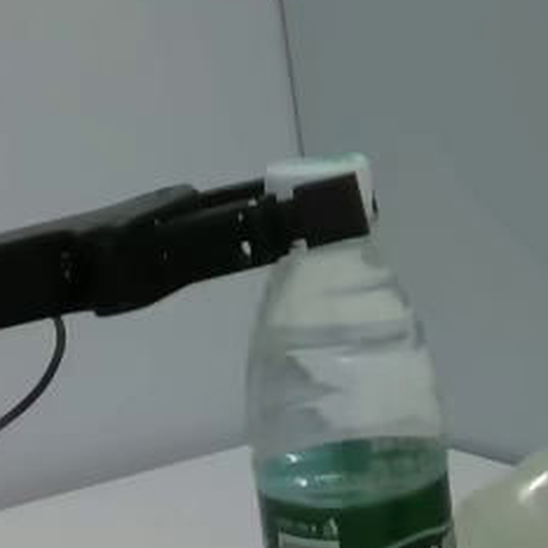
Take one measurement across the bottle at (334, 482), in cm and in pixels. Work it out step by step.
True size ≈ 5.9 cm
Edges: (257, 491), (446, 471)
Size in the image = √((446 − 257)² + (491 − 471)²) = 190 px
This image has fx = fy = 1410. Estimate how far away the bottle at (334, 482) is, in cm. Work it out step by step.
Distance from the camera = focal length × true size / size in the image = 1410 × 5.9 / 190 = 43.8 cm
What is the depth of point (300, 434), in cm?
43.7
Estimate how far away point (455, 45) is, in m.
0.80
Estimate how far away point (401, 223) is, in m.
0.87
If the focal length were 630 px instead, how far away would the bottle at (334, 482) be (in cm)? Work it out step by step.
Distance from the camera = focal length × true size / size in the image = 630 × 5.9 / 190 = 19.6 cm
